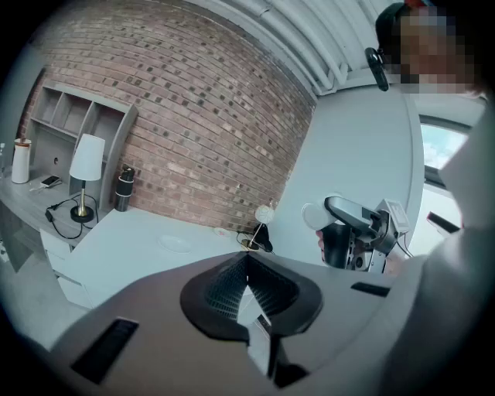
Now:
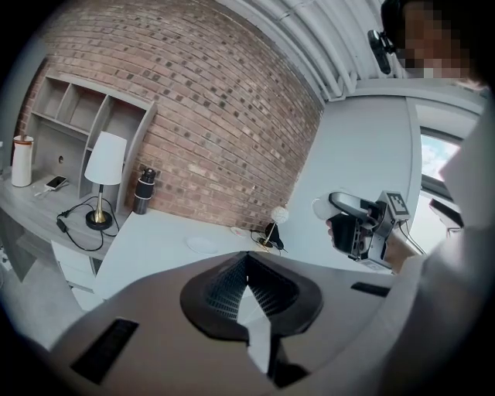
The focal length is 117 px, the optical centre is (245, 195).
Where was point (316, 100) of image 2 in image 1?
[307, 95]
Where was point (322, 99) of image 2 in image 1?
[314, 94]
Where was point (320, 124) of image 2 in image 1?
[312, 119]
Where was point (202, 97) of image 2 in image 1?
[180, 97]
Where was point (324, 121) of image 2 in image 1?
[316, 116]
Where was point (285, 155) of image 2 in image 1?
[273, 151]
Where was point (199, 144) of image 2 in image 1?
[178, 142]
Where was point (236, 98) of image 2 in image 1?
[215, 96]
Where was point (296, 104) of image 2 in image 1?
[283, 99]
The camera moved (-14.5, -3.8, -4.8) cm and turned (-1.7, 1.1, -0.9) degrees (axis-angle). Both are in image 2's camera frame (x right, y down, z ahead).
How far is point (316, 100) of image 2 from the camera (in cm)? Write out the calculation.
In image 1: (307, 95)
Lens distortion: too large to triangulate
Estimated depth ≈ 109.4 cm
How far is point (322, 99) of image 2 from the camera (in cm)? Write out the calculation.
In image 1: (314, 94)
Lens distortion: too large to triangulate
Estimated depth ≈ 115.0 cm
